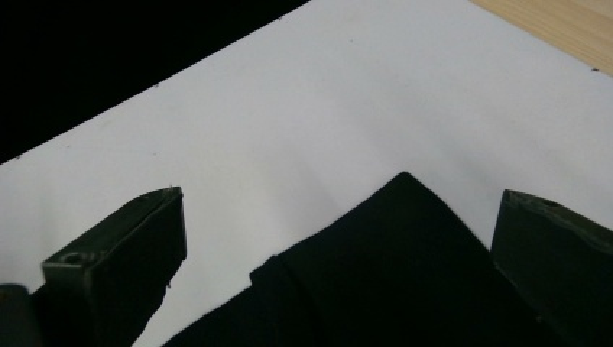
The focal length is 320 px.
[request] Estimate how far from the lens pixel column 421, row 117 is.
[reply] Approximately 19.9cm.
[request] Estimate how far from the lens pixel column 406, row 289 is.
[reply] Approximately 14.9cm.
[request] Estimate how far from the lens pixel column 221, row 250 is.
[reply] Approximately 18.1cm.
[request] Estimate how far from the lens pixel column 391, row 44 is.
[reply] Approximately 23.8cm.
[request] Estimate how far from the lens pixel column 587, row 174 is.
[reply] Approximately 16.1cm.
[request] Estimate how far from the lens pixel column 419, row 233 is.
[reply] Approximately 16.1cm.
